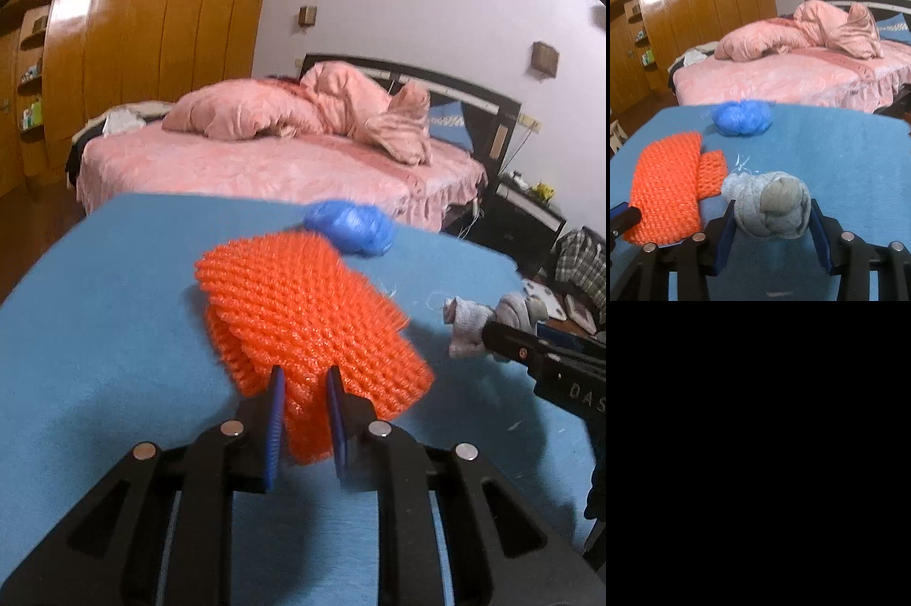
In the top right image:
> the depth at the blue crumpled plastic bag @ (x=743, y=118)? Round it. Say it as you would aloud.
Twenty-four centimetres.
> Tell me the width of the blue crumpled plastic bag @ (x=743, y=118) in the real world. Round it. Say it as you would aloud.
Five centimetres.
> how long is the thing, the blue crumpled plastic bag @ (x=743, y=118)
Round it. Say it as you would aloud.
Nine centimetres.
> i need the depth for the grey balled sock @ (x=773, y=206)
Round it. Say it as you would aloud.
Nine centimetres.
